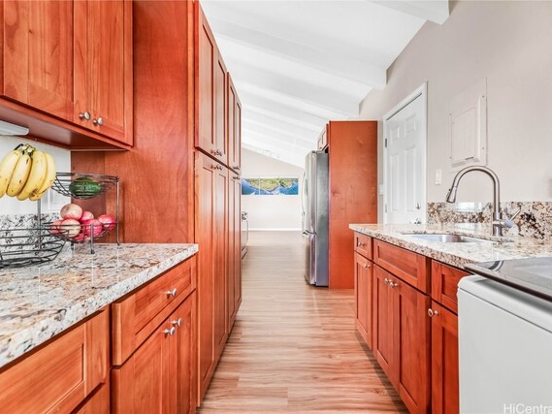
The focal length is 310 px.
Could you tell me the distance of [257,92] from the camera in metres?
5.47

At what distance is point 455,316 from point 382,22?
100 inches

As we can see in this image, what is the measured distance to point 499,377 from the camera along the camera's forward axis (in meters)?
0.62

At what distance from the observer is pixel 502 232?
1.46m

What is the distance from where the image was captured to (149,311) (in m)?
0.89

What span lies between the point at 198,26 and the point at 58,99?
2.40 ft

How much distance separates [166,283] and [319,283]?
295 cm

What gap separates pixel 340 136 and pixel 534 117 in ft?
7.49

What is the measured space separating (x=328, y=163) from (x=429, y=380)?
9.52 ft

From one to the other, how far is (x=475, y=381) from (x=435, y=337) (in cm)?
46

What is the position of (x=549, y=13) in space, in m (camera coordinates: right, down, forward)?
(1.17, -0.83, 1.34)

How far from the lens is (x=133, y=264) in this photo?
36.8 inches

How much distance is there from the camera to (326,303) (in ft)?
10.2

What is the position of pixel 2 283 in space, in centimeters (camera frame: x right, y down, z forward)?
(-62, 17, 70)

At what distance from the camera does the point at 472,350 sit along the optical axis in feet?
2.33

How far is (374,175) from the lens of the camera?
363 cm

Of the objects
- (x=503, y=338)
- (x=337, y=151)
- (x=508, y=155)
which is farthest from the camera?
(x=337, y=151)

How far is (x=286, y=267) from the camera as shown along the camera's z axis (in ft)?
16.0

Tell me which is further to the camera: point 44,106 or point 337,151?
point 337,151

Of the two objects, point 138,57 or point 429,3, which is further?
point 429,3

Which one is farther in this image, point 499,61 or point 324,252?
point 324,252

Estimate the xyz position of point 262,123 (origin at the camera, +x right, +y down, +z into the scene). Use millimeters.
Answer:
(-335, -2031, 7540)

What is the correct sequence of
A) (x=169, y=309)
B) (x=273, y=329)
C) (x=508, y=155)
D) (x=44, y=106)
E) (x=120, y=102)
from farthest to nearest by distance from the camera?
(x=273, y=329) > (x=508, y=155) > (x=120, y=102) > (x=169, y=309) > (x=44, y=106)
